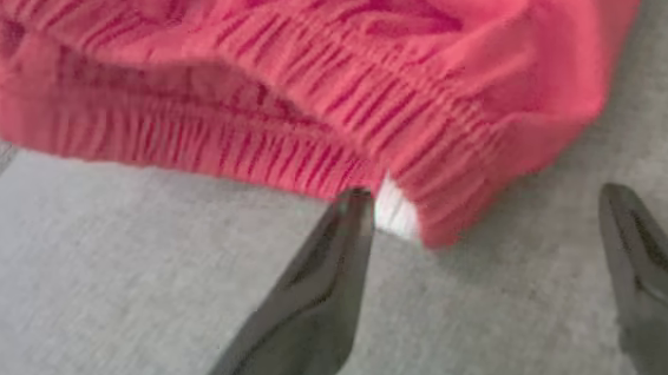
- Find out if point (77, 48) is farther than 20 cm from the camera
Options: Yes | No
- No
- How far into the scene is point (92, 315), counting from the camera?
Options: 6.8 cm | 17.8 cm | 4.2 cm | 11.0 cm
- 17.8 cm
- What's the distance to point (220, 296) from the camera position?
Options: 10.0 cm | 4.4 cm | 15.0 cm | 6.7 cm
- 15.0 cm
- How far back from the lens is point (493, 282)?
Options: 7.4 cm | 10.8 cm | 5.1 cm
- 10.8 cm
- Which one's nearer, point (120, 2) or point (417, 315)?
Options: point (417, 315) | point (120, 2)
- point (417, 315)
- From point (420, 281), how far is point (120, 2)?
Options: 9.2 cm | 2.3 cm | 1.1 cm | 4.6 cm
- 9.2 cm
